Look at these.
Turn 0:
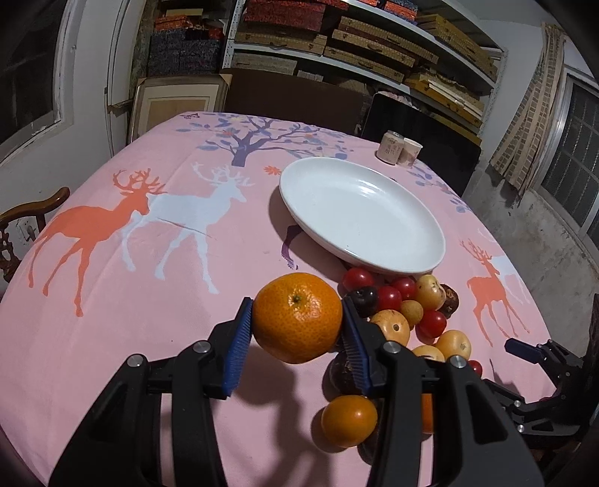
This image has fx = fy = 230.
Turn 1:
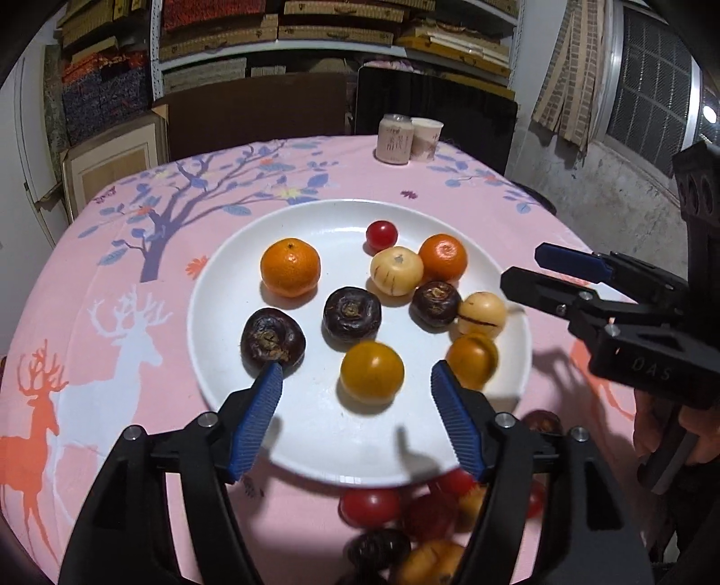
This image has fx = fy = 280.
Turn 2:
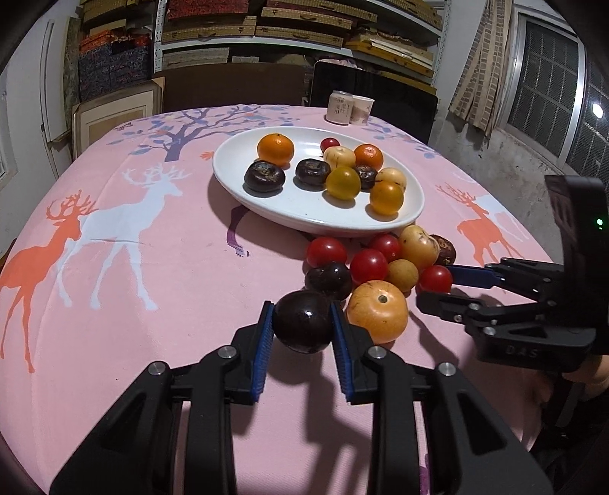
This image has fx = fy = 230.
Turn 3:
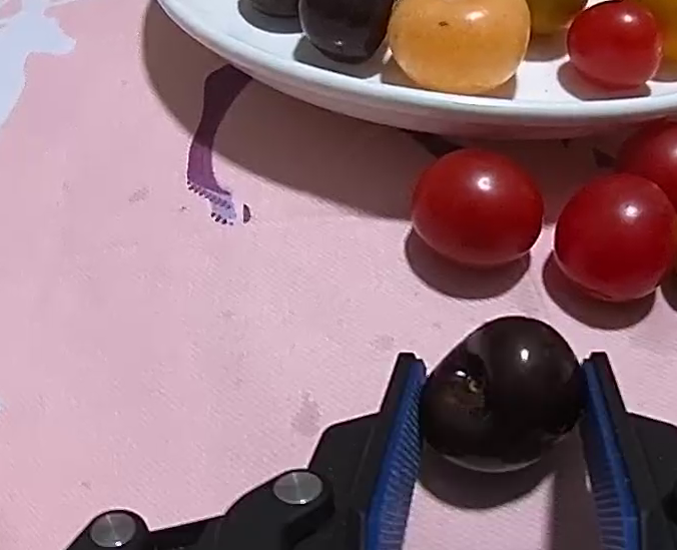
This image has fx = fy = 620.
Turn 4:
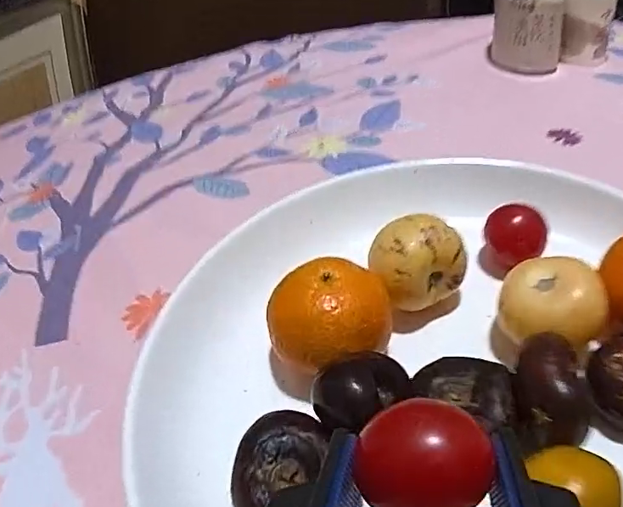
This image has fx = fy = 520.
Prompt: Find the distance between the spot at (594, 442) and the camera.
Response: 16.1 cm

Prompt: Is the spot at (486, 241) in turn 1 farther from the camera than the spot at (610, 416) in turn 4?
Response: Yes

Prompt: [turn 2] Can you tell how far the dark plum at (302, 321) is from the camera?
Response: 10.3 cm

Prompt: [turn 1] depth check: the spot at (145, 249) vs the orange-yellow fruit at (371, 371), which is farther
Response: The spot at (145, 249)

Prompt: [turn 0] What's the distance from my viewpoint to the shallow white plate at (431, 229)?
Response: 32.2 cm

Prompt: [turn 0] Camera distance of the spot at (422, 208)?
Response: 35.3 cm

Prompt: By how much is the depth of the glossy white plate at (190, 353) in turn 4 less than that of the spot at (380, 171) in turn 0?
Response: 32.7 cm

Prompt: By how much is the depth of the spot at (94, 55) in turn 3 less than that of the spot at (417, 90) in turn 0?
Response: 86.2 cm

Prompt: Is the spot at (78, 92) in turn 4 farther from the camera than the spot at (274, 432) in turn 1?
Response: Yes

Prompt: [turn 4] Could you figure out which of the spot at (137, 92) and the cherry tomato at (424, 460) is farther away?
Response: The spot at (137, 92)

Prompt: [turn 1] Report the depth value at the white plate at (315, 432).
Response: 14.8 cm

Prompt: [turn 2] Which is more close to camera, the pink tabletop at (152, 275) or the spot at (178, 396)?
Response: The spot at (178, 396)

